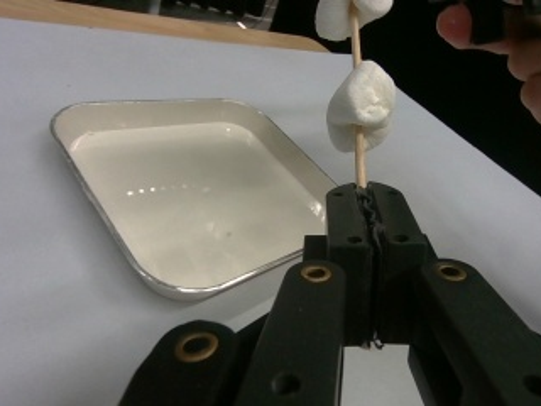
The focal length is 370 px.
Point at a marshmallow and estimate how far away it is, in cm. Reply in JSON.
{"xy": [364, 97], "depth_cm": 14.3}
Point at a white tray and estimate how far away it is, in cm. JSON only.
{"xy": [205, 188], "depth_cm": 23.6}
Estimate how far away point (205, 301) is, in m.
0.181
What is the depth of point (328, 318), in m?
0.062
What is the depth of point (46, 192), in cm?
18.8
